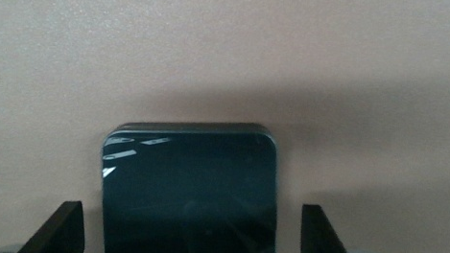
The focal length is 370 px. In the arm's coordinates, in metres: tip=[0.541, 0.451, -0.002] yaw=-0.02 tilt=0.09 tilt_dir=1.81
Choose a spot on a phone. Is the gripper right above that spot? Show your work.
Phone: pixel (191, 210)
Spot straight below the gripper: (195, 213)
Gap right in the image ≈ -0.001 m
Gap up in the image ≈ 0.006 m
Image right, in the arm's axes = (cos(yaw), sin(yaw)) = (cos(-0.02), sin(-0.02)) = (1.000, -0.020)
Image up, in the arm's axes = (-sin(yaw), cos(yaw)) = (0.020, 1.000)
Move = gap right · image right + gap up · image up = -0.001 · (1.000, -0.020) + 0.006 · (0.020, 1.000) = (-0.001, 0.006) m
Target = tip + move = (0.541, 0.451) + (-0.001, 0.006) = (0.540, 0.457) m
Length of the move = √((-0.001)² + 0.006²) = 0.006 m
Lined up (within 0.02 m)? 0.006 < 0.02, so yes
